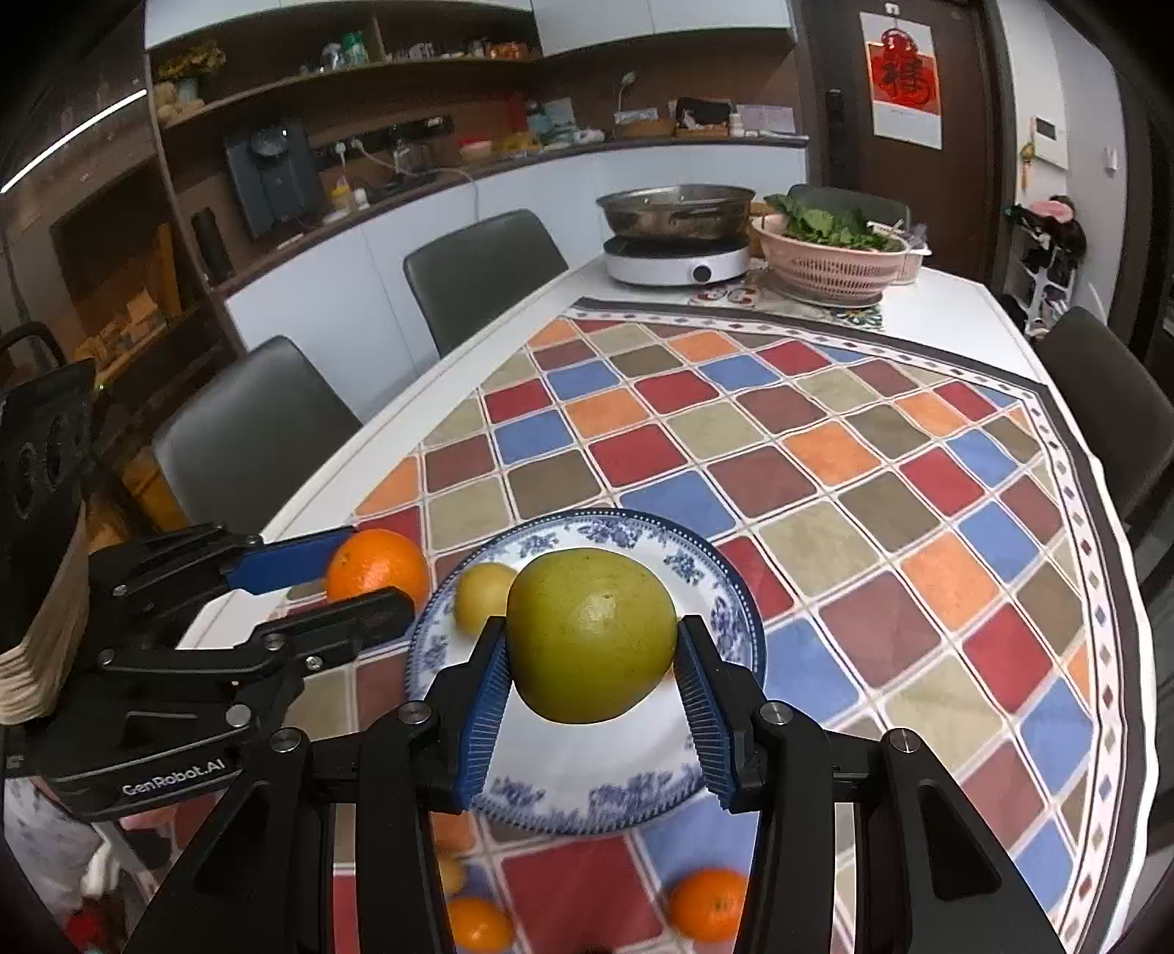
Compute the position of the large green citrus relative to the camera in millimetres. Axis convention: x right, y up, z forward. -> (-1, -29, 102)
